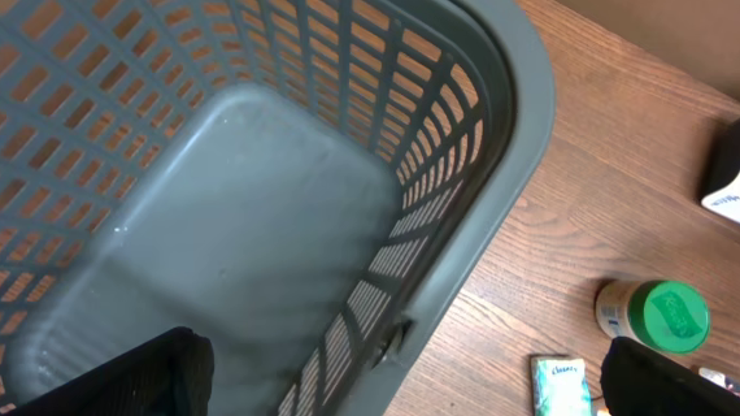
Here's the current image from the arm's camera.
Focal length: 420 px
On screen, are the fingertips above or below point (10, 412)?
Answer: above
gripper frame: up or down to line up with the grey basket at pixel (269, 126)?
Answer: down
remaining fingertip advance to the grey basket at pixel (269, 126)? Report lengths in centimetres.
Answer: 35.6 centimetres
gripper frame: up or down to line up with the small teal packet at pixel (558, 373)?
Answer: down
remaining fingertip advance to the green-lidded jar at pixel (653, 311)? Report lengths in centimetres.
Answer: 23.1 centimetres
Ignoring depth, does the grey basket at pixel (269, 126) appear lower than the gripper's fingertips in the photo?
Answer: no
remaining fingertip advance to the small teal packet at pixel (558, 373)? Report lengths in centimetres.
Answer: 23.2 centimetres
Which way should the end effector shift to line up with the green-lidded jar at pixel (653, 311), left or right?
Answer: right
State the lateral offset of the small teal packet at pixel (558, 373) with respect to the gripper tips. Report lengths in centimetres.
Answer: 15.7 centimetres to the right
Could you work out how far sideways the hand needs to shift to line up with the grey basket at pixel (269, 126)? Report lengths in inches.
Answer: 5.4 inches to the left
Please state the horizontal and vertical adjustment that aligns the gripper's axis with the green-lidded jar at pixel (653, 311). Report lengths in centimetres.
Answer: 23.0 centimetres to the right; 18.5 centimetres down
